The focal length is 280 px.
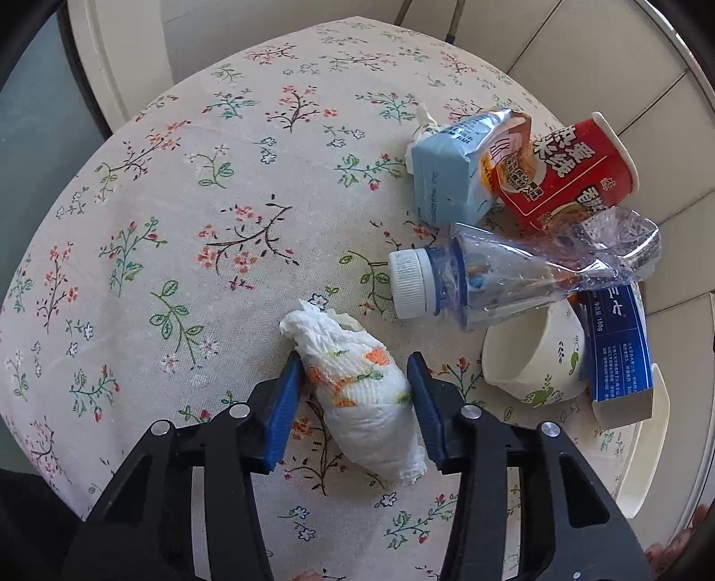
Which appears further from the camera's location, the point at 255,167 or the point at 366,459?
the point at 255,167

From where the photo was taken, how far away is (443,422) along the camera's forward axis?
0.242 ft

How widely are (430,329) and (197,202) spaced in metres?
0.147

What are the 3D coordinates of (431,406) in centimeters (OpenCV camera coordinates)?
(2.4, 3.7, 8.3)

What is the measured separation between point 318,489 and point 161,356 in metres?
0.100

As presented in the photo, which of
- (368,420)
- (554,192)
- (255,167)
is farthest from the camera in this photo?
(255,167)

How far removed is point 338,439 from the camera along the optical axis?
0.103 meters

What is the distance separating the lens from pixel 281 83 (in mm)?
171

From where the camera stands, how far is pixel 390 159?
169 millimetres

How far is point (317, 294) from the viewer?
0.134 meters

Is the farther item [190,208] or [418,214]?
[418,214]

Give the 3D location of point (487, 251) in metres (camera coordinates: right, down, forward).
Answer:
(0.052, -0.016, 0.102)

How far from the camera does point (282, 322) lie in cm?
11.8

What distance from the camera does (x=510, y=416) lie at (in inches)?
5.45

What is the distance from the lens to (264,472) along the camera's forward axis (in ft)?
0.206

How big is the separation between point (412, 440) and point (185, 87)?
29.6cm

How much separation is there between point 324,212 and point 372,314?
6.2cm

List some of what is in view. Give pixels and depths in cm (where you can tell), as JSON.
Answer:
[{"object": "red noodle cup", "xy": [563, 174], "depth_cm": 10.9}, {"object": "pale blue carton", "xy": [447, 178], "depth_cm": 12.3}, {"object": "crushed clear bottle", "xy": [513, 272]}, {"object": "white paper cup", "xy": [536, 357], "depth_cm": 10.8}, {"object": "blue box", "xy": [618, 344]}, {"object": "crumpled tissue wad", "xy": [364, 395], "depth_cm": 9.8}]
